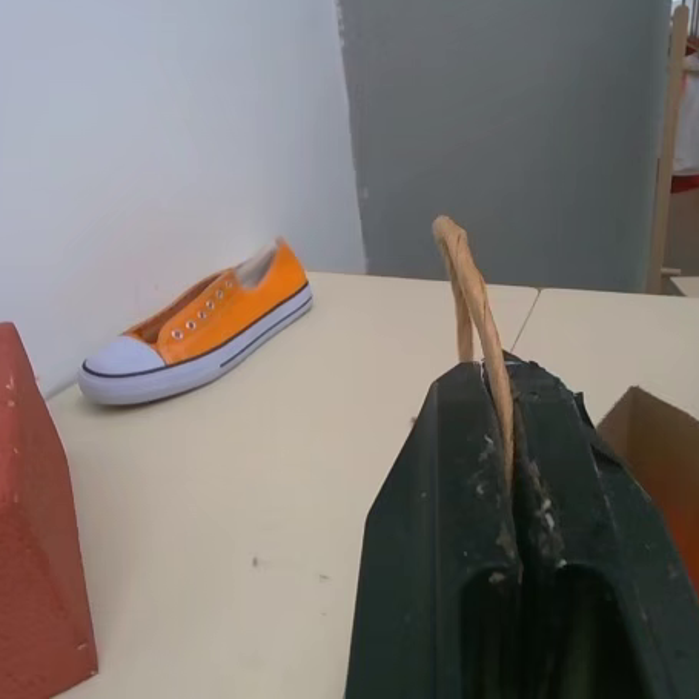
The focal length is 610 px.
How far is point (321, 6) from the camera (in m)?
0.817
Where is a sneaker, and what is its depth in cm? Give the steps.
Position in the image: (205, 340)
Edge pixels: (174, 301), (222, 374)
Apparent span = sqrt((222 - 174)^2 + (374 - 301)^2) = 87 px
Real span: about 7.8 cm
Depth = focal length * real span / apparent span = 610 * 7.8 / 87 = 54.7 cm
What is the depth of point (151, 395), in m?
0.489
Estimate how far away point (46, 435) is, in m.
0.358
